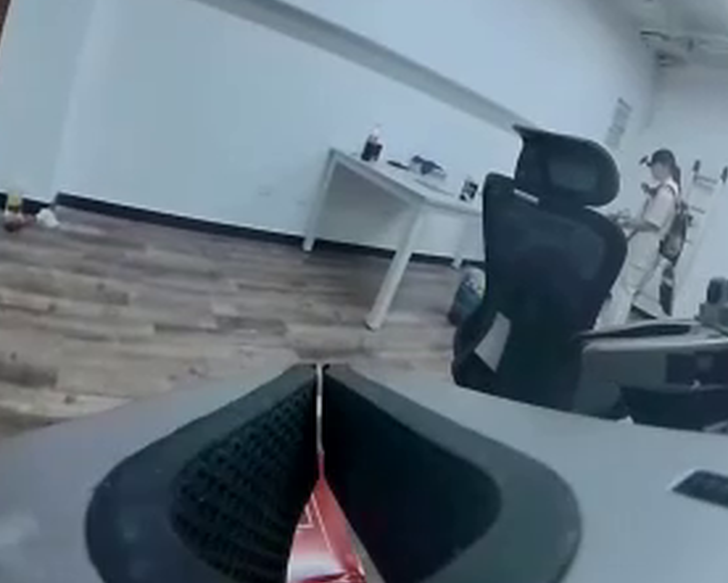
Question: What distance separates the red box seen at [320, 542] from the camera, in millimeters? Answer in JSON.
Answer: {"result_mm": 479}

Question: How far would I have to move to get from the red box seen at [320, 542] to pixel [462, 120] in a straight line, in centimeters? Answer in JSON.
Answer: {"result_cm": 302.0}

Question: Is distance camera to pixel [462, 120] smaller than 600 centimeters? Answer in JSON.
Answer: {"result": true}

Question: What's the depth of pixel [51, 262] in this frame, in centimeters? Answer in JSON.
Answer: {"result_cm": 142.7}

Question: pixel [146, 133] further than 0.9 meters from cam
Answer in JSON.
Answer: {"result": true}

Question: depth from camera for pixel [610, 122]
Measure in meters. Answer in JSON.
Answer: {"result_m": 3.860}

